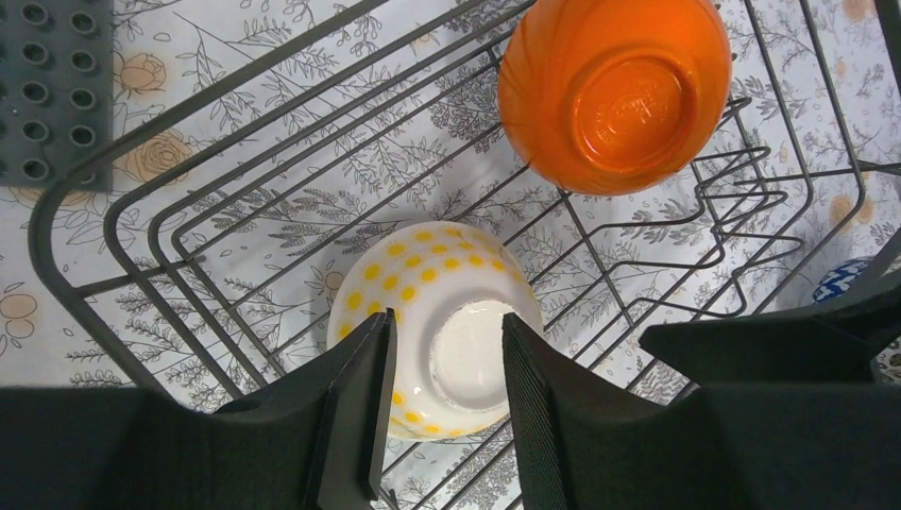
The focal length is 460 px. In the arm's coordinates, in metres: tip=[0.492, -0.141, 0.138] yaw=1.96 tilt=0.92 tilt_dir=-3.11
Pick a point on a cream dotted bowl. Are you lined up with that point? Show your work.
Cream dotted bowl: pixel (439, 273)
Where the gripper would land if lowered straight down: (391, 297)
Offset right in the picture ~ 0.020 m
Offset up in the picture ~ 0.010 m
Picture right, in the arm's axes = (cos(yaw), sin(yaw)) = (cos(1.96), sin(1.96)) = (-0.379, 0.925)
Picture up, in the arm's axes = (-sin(yaw), cos(yaw)) = (-0.925, -0.379)
Move = offset right * picture right + offset up * picture up = 0.020 * (-0.379, 0.925) + 0.010 * (-0.925, -0.379) = (-0.017, 0.015) m
New position = tip + move = (0.492, -0.141) + (-0.017, 0.015) = (0.475, -0.126) m
Distance to move = sqrt((-0.017)**2 + 0.015**2) = 0.023 m
Lined up (within 0.02 m)? 0.023 >= 0.02, so no
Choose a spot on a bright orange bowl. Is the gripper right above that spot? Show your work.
Bright orange bowl: pixel (617, 64)
Where the gripper would land if lowered straight down: (391, 297)
Offset right in the picture ~ 0.083 m
Offset up in the picture ~ 0.099 m
Picture right, in the arm's axes = (cos(yaw), sin(yaw)) = (cos(1.96), sin(1.96)) = (-0.379, 0.925)
Picture up, in the arm's axes = (-sin(yaw), cos(yaw)) = (-0.925, -0.379)
Move = offset right * picture right + offset up * picture up = 0.083 * (-0.379, 0.925) + 0.099 * (-0.925, -0.379) = (-0.123, 0.039) m
New position = tip + move = (0.492, -0.141) + (-0.123, 0.039) = (0.369, -0.102) m
Distance to move = sqrt((-0.123)**2 + 0.039**2) = 0.129 m
Lined up (within 0.02 m)? 0.129 >= 0.02, so no
